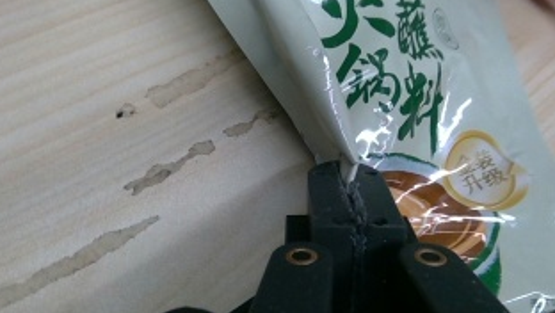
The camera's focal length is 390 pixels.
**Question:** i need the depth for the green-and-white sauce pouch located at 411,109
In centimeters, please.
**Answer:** 11.3

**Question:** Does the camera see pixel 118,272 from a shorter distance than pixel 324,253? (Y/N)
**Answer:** N

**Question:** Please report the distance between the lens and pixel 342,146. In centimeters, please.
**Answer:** 9.6

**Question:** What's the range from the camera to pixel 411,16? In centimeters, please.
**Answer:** 12.6

